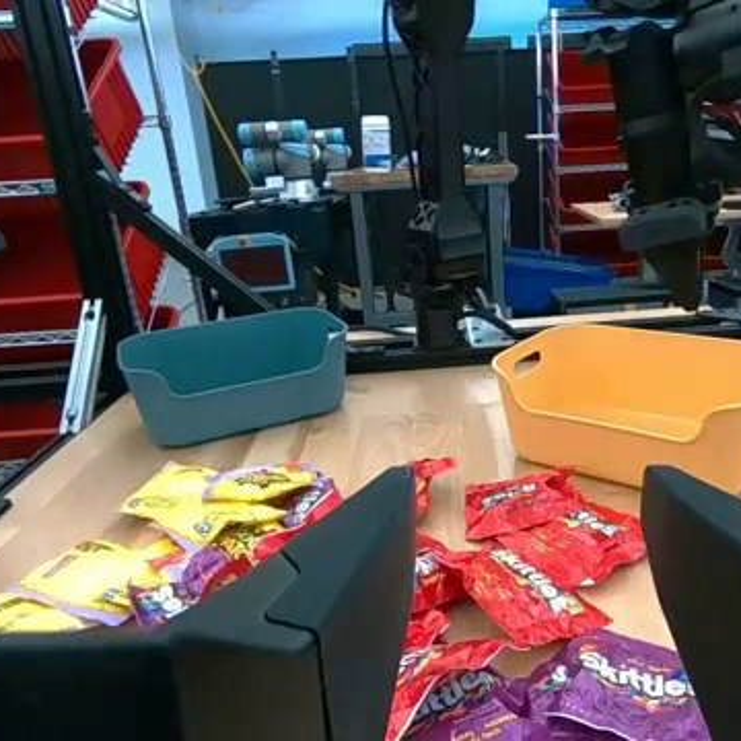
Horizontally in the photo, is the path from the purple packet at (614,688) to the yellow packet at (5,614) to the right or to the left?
left
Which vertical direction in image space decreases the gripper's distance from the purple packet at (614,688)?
down
